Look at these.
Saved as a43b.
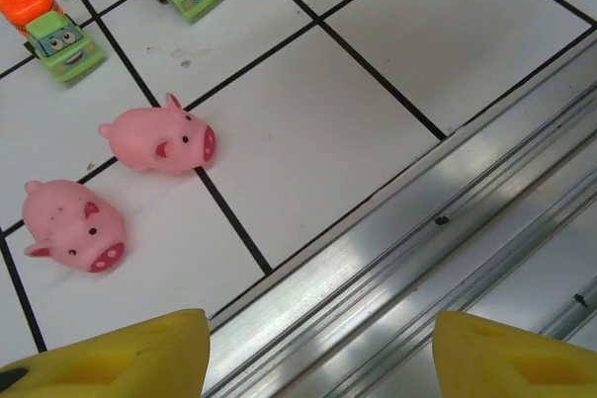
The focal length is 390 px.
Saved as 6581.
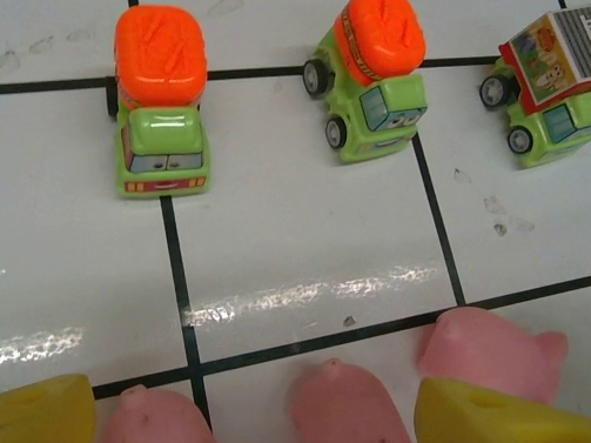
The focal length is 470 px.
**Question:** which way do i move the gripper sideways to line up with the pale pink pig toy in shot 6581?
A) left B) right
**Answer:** B)

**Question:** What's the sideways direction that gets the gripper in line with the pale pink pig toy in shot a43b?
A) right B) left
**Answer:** B)

